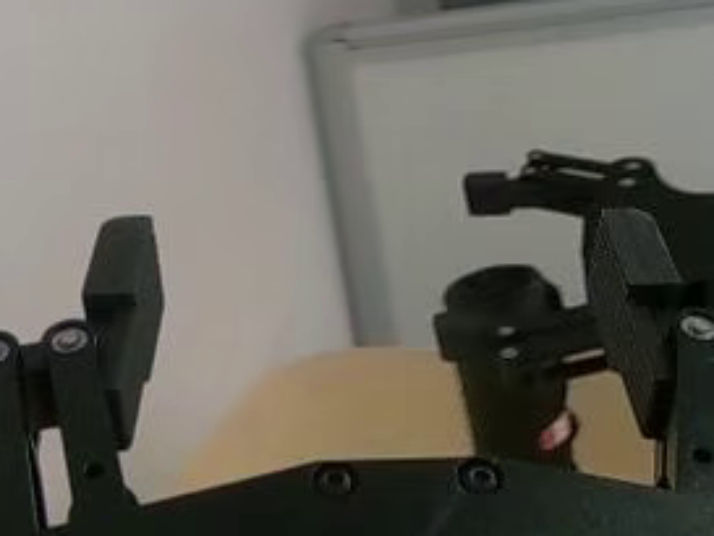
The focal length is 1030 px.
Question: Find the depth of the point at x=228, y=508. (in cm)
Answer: About 11.9 cm

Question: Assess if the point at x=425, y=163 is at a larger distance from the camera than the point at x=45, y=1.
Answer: Yes

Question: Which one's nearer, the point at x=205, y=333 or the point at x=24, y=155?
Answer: The point at x=24, y=155

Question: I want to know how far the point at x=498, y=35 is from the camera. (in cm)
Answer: About 72.0 cm

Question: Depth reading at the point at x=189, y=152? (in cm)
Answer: About 68.7 cm

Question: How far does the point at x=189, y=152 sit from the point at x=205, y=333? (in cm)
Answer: About 12.1 cm

